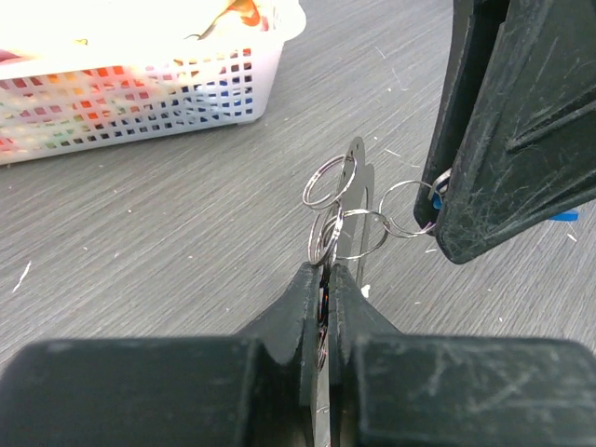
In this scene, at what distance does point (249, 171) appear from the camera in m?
0.360

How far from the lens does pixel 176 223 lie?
32.4 centimetres

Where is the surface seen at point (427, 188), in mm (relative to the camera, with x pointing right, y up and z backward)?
(46, 12, -138)

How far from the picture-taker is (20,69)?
26.6 cm

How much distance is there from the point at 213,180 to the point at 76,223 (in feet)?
0.360

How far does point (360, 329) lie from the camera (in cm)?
8.4

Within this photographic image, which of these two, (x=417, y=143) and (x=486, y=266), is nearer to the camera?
(x=486, y=266)

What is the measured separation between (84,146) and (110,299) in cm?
15.0

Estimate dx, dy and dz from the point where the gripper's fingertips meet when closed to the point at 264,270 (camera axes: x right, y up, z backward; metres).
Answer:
(-0.033, -0.016, -0.148)

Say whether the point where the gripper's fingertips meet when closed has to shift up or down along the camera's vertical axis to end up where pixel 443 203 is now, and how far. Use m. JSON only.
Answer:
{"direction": "up", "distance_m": 0.025}

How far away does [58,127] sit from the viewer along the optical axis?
32.9 centimetres

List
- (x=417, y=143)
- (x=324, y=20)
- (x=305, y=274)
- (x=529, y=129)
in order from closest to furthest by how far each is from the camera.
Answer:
(x=529, y=129) < (x=305, y=274) < (x=417, y=143) < (x=324, y=20)

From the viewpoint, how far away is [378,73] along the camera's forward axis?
463 mm

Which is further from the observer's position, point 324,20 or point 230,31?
point 324,20

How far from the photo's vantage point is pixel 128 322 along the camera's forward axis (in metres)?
0.272

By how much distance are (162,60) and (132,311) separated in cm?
17.8

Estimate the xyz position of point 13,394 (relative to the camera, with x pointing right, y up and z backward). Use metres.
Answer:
(-0.022, -0.013, -0.033)

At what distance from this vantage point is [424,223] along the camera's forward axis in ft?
0.467

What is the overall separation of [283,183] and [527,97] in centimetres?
26.0

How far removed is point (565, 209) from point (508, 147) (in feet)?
0.085

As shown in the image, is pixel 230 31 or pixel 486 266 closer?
pixel 486 266

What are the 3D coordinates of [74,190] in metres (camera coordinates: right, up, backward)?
(-0.183, 0.027, -0.346)

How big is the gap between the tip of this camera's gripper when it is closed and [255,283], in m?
0.148

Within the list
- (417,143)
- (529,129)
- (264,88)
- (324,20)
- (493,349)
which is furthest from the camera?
(324,20)

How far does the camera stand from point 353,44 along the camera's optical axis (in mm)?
501

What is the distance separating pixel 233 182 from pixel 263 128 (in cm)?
7.6

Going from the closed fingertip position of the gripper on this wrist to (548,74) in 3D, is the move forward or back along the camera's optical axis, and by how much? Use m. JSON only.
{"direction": "back", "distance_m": 0.049}
